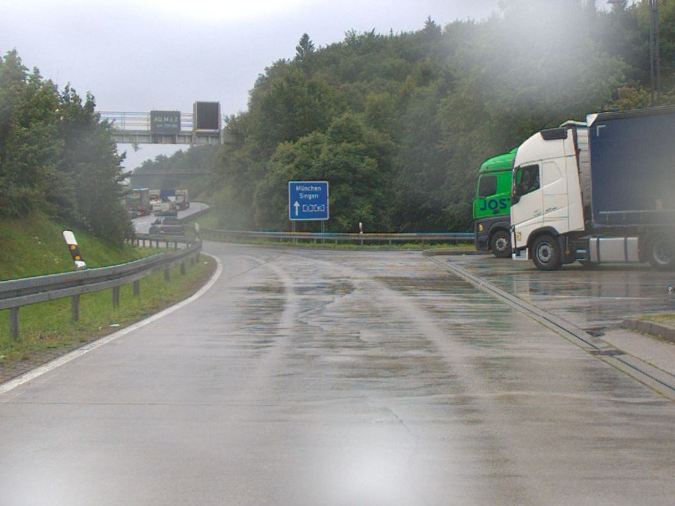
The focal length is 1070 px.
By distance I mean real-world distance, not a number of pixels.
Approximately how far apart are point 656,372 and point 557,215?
62.9 feet

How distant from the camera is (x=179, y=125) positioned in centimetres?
6222

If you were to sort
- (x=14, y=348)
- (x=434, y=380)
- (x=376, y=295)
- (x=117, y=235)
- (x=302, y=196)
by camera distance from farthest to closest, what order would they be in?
(x=302, y=196) → (x=117, y=235) → (x=376, y=295) → (x=14, y=348) → (x=434, y=380)

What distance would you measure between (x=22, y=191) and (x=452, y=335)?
47.0ft

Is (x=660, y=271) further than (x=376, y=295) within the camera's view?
Yes

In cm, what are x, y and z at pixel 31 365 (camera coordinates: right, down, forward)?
(-319, 111, 1129)

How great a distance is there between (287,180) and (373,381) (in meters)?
61.4

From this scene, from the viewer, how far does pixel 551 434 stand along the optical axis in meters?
7.61

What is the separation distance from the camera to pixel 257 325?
15.4 m

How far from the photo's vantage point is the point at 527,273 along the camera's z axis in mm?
30670

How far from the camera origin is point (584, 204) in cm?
2954

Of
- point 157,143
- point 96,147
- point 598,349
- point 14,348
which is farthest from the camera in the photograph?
point 157,143

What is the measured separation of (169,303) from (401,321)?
5.07 metres

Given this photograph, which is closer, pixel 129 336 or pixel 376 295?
pixel 129 336

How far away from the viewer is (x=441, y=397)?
925 cm

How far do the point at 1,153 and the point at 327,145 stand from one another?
49784mm

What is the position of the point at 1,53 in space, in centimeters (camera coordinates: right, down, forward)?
(-903, -511, 2888)

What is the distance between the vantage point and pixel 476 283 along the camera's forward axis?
1013 inches

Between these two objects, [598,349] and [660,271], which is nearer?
[598,349]

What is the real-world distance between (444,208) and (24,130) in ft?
169

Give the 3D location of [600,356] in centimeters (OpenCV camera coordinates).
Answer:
(295, 111, 1202)

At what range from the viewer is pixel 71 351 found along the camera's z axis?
482 inches

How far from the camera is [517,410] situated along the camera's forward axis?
28.4 ft
